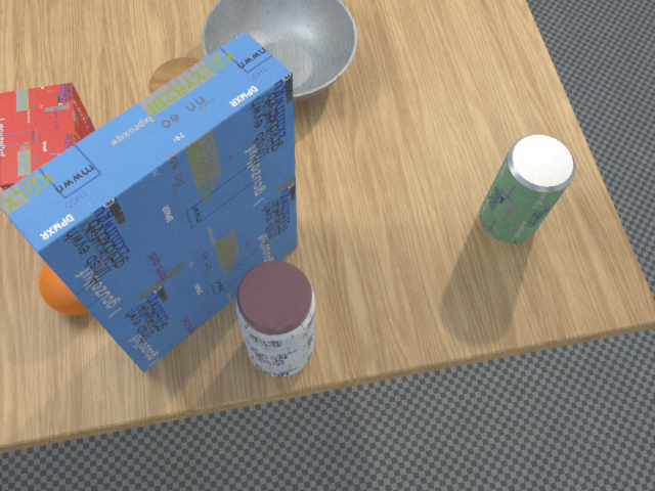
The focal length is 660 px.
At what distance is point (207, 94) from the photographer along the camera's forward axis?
45.2 centimetres

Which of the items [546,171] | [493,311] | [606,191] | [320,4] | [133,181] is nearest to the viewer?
[133,181]

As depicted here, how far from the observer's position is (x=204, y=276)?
23.61 inches

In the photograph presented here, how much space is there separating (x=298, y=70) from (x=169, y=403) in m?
0.428

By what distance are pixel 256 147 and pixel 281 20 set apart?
0.400 meters

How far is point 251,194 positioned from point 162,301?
0.401 feet

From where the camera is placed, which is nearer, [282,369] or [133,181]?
[133,181]

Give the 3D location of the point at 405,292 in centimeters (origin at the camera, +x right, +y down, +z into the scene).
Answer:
(8.3, 5.0, 70.5)

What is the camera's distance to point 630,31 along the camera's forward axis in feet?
6.196

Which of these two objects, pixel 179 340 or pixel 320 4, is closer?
pixel 179 340

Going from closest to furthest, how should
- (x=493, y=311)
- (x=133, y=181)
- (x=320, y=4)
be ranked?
1. (x=133, y=181)
2. (x=493, y=311)
3. (x=320, y=4)

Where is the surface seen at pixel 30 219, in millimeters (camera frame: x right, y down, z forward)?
(-183, -16, 408)

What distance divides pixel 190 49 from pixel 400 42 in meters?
0.268

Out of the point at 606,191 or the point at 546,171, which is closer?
the point at 546,171

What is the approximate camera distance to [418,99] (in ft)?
2.669

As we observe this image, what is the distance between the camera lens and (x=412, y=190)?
0.759 metres

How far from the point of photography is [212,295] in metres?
0.645

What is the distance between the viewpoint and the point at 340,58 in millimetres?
802

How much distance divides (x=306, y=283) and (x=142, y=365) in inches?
8.17

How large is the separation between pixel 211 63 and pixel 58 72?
1.445 ft

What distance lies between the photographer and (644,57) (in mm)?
1848

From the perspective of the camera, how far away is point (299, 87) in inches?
31.92

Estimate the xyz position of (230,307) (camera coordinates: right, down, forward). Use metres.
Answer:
(-0.101, 0.065, 0.692)
